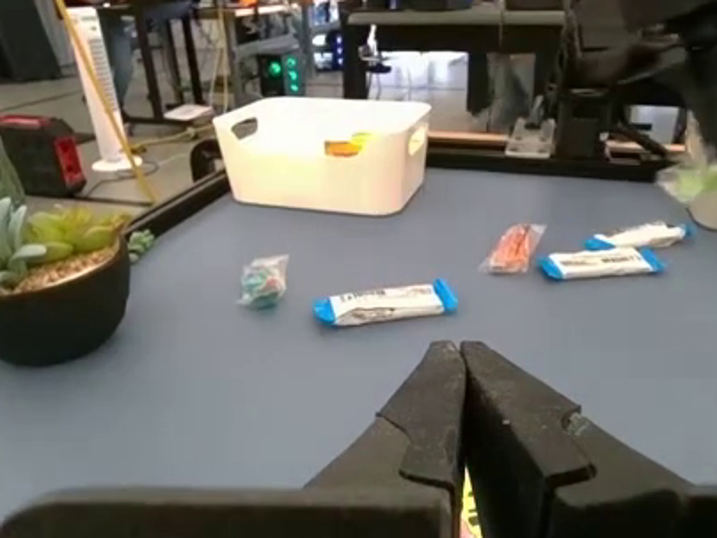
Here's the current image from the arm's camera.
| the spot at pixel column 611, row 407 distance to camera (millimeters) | 286 |
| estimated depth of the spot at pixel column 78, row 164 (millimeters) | 3280 |
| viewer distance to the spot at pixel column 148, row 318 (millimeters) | 396 |
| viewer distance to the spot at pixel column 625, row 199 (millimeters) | 553 |
